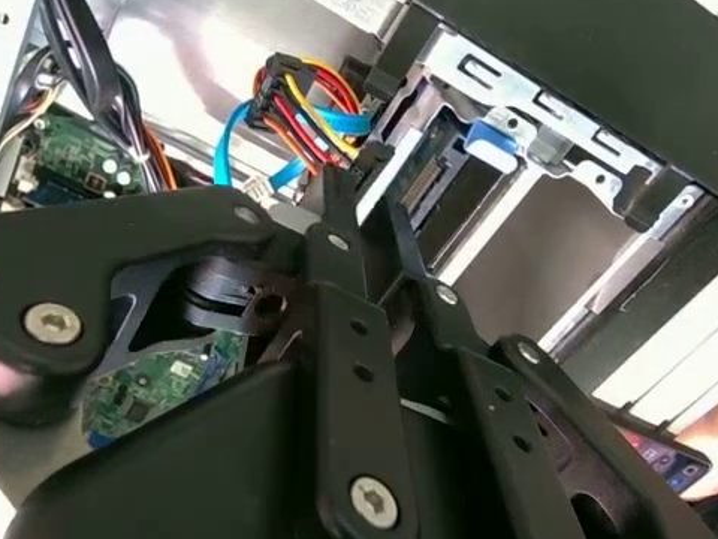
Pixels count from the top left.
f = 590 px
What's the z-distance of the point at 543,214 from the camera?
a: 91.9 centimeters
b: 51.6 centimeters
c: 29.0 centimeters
c: 29.0 centimeters

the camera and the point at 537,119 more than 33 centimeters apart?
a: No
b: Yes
a: No

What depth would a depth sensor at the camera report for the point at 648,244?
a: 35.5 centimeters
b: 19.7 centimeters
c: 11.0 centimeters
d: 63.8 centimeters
b: 19.7 centimeters

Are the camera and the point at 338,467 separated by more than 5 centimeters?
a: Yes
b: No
a: Yes

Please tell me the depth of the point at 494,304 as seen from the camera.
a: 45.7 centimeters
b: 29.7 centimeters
b: 29.7 centimeters

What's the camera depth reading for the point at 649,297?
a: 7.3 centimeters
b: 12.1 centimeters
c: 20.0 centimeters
c: 20.0 centimeters

